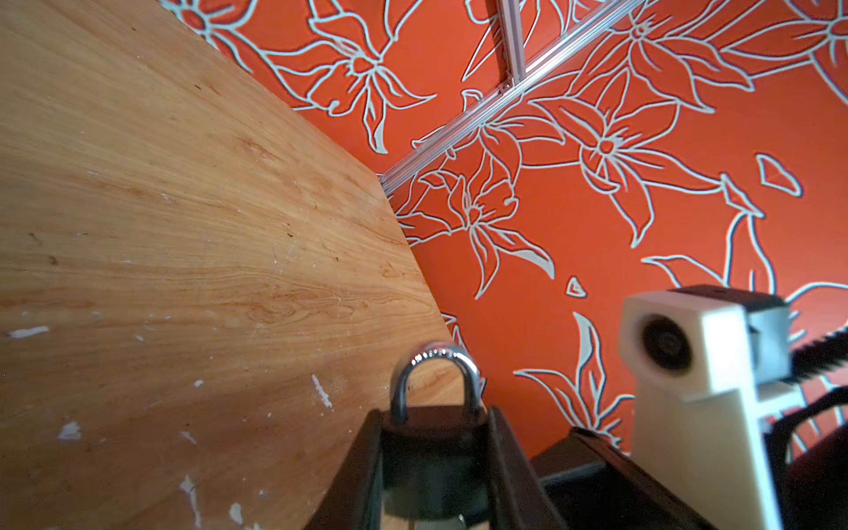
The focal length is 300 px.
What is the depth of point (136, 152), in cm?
20.7
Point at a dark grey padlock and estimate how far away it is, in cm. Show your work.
Pixel: (434, 438)
Opposite edges: (382, 432), (486, 430)
Size in pixels = sqrt((486 - 382)^2 + (432 - 430)^2) = 104 px
True size: about 2.8 cm
Depth = focal length * true size / size in pixels = 300 * 2.8 / 104 = 8.1 cm
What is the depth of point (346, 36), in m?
0.460
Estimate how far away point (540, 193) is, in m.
0.651
